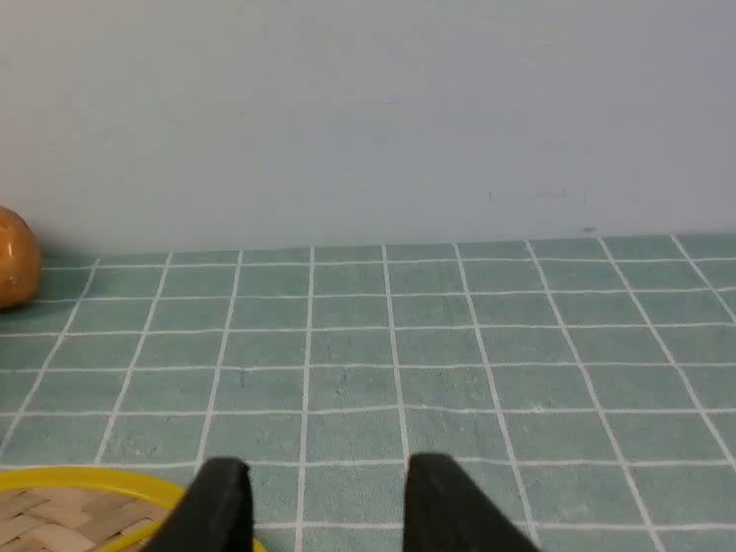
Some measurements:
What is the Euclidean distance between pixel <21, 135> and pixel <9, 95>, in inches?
1.0 in.
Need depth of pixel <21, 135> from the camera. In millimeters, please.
503 mm.
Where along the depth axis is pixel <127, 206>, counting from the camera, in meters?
0.536 m.
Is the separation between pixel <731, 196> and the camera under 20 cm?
No.
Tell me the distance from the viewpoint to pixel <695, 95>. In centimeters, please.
51.6 cm.
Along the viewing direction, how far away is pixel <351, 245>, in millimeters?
560 mm.
